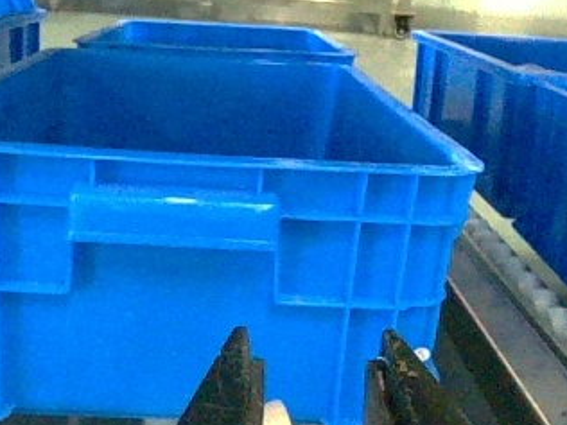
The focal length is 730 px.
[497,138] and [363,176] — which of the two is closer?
[363,176]

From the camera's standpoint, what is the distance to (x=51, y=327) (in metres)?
0.378

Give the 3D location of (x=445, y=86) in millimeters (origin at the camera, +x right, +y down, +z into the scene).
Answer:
(217, -169, 974)

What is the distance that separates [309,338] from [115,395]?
0.110 metres

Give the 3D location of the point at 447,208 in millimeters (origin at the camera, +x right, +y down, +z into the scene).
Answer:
(82, -2, 365)

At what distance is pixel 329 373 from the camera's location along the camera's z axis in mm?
394

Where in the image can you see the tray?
(176, 334)

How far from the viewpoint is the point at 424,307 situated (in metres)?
0.384

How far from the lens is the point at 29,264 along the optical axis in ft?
1.191

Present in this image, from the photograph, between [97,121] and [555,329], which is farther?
[97,121]

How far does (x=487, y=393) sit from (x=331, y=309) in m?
0.187

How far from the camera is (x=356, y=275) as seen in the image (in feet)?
1.221

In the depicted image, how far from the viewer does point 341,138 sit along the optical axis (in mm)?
701

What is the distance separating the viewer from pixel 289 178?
13.54 inches

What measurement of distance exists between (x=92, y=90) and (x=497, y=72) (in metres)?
0.439

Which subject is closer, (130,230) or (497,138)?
(130,230)

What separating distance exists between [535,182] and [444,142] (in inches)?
13.62

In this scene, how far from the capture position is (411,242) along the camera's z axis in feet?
1.210
